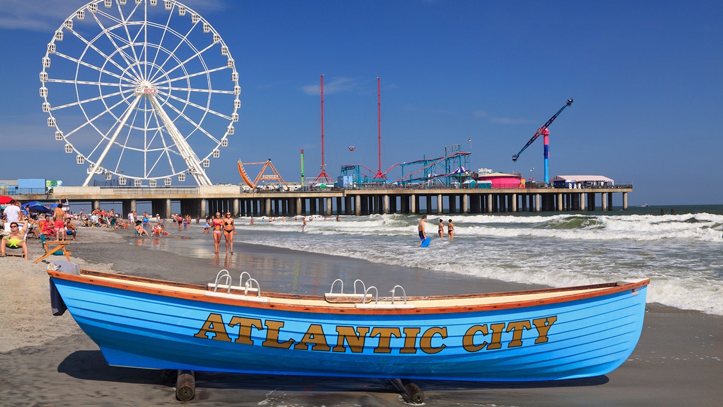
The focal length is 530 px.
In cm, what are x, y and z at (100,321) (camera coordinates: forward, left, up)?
(445, 218, -98)

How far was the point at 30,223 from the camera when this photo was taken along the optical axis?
62.5 feet

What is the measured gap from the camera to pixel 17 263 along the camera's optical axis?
34.4 ft

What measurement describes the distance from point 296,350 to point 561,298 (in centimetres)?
226

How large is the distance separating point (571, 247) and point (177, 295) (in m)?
16.9

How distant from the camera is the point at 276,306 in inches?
168

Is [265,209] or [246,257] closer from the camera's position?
[246,257]

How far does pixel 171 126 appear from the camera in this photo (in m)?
50.5

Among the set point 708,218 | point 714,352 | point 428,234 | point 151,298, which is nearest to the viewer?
point 151,298

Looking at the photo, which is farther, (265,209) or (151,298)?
(265,209)

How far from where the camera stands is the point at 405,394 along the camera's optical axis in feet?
14.6

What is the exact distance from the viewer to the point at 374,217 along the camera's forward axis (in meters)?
53.0

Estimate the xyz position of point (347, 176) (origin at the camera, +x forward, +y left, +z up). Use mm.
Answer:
(71688, 1823, 3565)

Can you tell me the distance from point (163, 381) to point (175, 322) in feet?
2.58

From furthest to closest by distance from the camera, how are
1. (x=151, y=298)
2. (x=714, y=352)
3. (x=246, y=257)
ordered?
(x=246, y=257) → (x=714, y=352) → (x=151, y=298)

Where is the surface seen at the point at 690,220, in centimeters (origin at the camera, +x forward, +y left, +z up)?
(3606, -2228, -118)

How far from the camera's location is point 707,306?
799cm

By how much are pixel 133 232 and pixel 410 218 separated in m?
25.5

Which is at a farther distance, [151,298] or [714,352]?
[714,352]

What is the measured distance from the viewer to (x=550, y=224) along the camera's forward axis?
35.1m

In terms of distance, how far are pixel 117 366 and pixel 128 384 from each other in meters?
0.47

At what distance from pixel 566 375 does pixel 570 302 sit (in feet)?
2.57

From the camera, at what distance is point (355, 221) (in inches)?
1842
